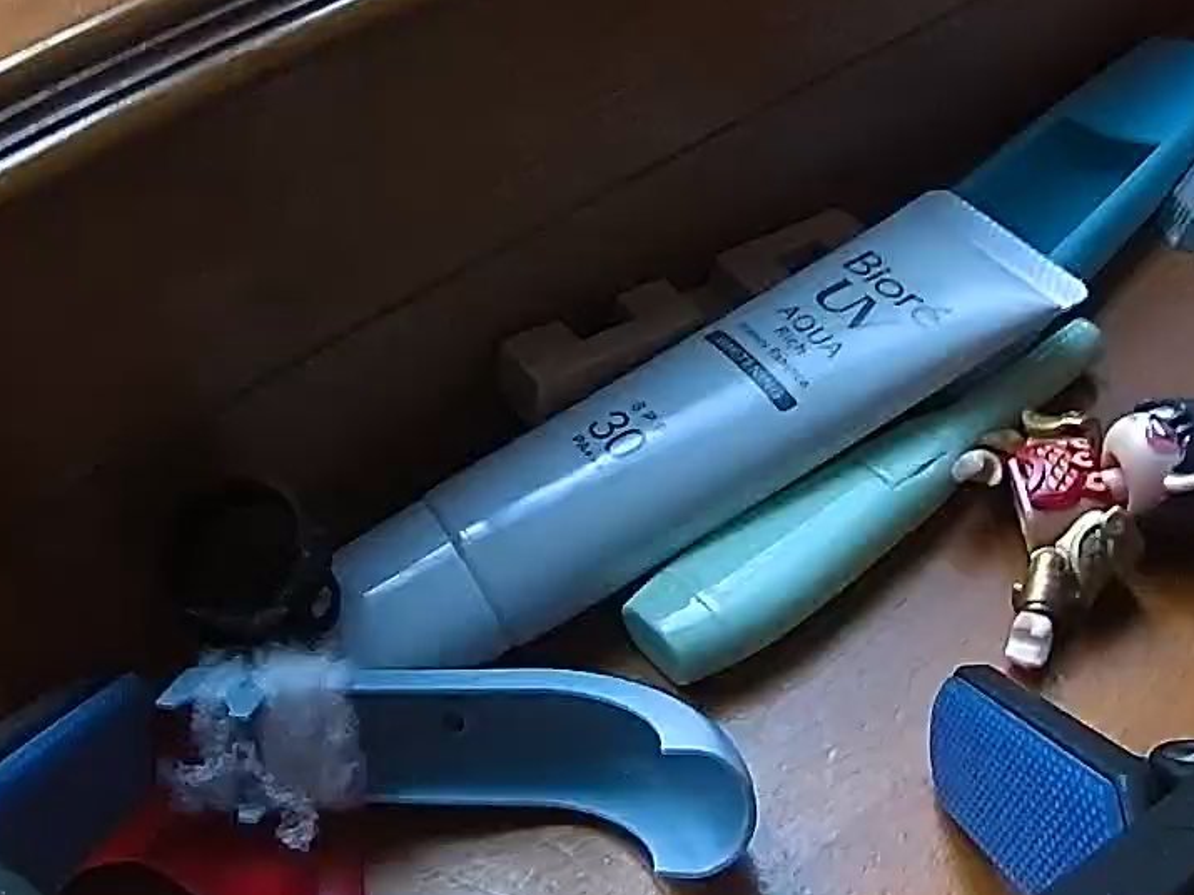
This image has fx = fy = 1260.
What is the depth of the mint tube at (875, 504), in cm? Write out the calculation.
Actual size: about 1.5 cm
Edges: (848, 458), (899, 544)
Size in the image = sqrt((899 - 848)^2 + (544 - 458)^2) = 100 px
Depth = focal length * actual size / size in the image = 1260 * 1.5 / 100 = 18.9 cm
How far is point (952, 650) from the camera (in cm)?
16.9
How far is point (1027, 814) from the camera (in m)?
0.115
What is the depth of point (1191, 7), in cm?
28.8
